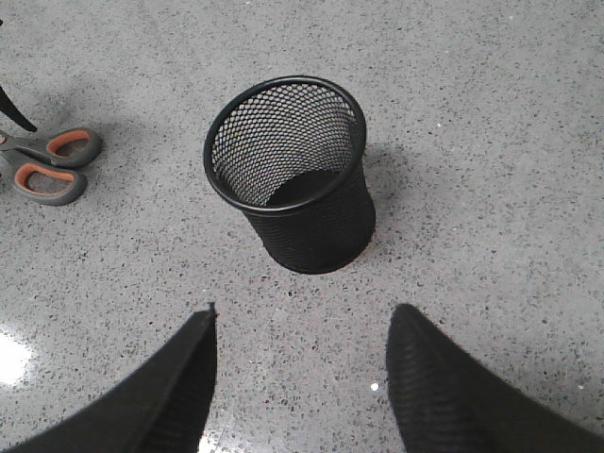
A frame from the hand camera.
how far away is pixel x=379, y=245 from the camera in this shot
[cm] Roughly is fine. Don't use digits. Thirty-one centimetres
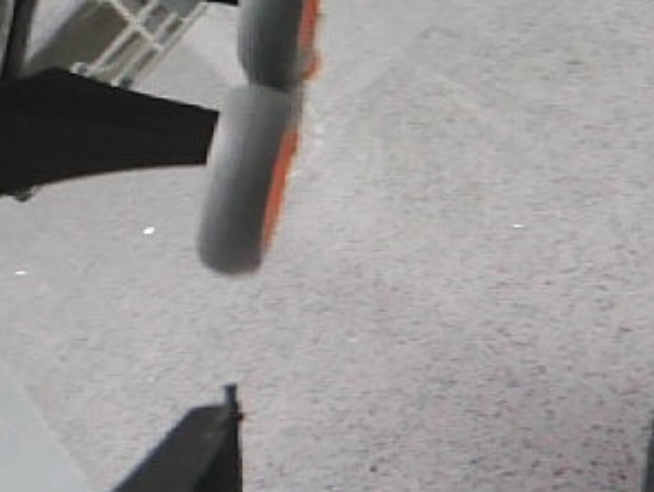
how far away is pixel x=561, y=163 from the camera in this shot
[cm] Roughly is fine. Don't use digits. Sixty centimetres
